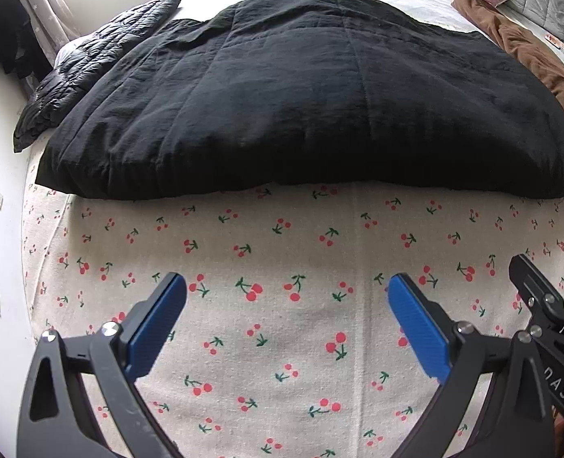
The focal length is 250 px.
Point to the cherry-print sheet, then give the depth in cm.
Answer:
(296, 260), 15.6 cm

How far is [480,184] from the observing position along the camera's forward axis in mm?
147

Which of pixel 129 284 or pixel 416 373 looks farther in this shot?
pixel 129 284

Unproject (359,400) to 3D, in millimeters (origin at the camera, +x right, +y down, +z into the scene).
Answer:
(44, 102, 116)

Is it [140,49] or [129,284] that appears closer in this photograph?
[129,284]

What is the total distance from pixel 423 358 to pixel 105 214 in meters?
0.249

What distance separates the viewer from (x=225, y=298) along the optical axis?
0.493ft

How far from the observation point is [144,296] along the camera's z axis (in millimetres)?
154

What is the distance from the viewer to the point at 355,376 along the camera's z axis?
0.403 ft

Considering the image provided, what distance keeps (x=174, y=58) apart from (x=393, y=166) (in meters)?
0.271

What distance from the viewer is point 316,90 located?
0.451 ft

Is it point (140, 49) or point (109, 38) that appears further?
point (109, 38)

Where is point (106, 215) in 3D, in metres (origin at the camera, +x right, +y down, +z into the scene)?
(-0.160, -0.008, 0.186)

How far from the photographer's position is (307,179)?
154mm

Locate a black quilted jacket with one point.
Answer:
(89, 69)

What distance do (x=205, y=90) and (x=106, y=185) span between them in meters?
0.111

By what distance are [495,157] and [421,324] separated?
0.142 m

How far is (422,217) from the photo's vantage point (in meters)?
0.160

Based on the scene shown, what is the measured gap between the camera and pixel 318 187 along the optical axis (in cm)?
17.7

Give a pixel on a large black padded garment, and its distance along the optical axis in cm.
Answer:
(304, 98), 13.6 cm
